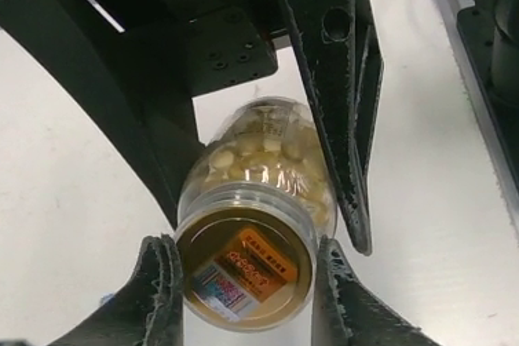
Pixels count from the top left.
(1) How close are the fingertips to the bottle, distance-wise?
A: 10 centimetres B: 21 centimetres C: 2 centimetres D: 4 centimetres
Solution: C: 2 centimetres
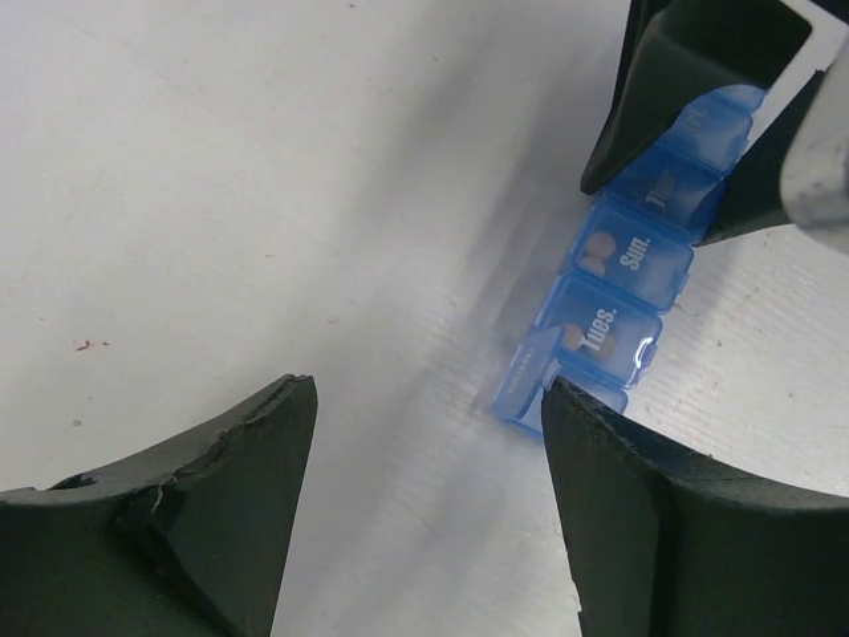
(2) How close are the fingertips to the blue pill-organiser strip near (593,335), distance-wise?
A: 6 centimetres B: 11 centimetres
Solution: A: 6 centimetres
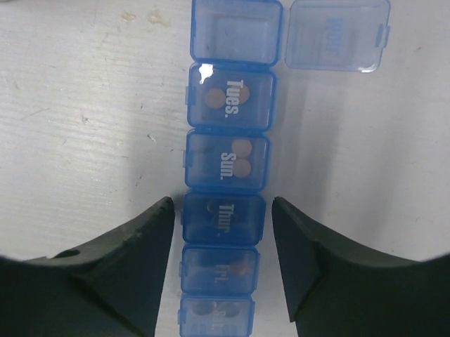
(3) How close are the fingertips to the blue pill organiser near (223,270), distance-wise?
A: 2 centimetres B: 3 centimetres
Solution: B: 3 centimetres
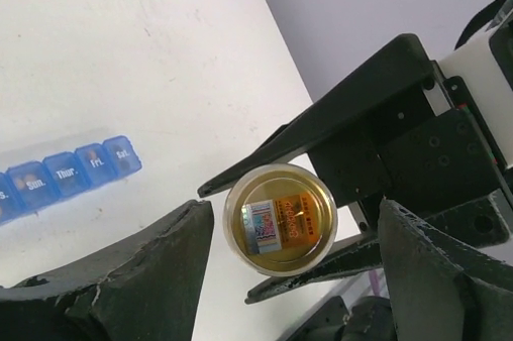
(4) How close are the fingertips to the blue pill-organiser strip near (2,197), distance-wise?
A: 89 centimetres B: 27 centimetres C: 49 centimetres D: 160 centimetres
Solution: B: 27 centimetres
